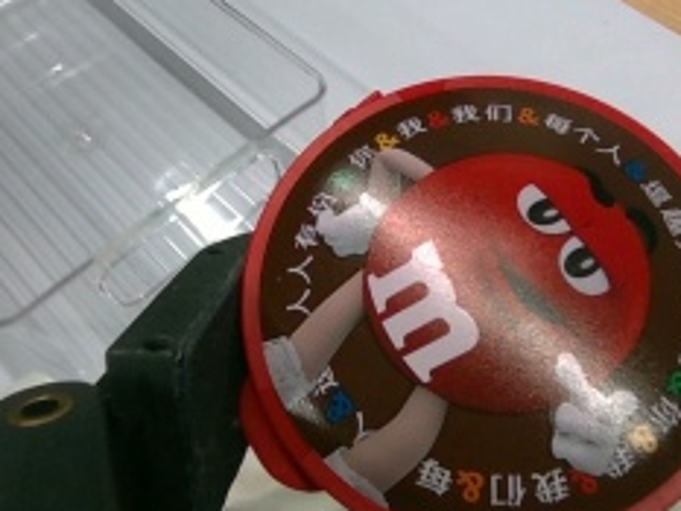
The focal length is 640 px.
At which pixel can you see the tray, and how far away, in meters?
(56, 129), 0.368 meters

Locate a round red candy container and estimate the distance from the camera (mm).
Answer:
[495,319], 75 mm

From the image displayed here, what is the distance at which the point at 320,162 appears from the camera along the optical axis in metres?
0.082

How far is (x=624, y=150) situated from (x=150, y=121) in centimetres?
32.6

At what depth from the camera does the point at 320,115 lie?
0.361 metres

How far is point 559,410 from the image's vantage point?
0.071 metres

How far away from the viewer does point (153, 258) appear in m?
0.323

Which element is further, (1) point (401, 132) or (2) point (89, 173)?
(2) point (89, 173)

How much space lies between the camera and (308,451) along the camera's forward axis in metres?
0.073

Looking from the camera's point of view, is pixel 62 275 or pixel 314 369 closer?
pixel 314 369

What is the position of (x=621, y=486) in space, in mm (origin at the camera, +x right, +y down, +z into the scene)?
(31, 26, 68)

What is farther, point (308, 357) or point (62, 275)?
point (62, 275)

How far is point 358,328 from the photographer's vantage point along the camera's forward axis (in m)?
0.077

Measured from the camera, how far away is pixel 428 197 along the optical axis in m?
0.080

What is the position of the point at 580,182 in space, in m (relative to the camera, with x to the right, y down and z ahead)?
(0.031, -0.009, 0.078)

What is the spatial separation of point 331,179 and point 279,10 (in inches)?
14.07

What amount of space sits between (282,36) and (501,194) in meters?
0.345

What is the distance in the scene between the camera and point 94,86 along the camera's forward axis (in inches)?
15.04

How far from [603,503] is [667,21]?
0.434 meters
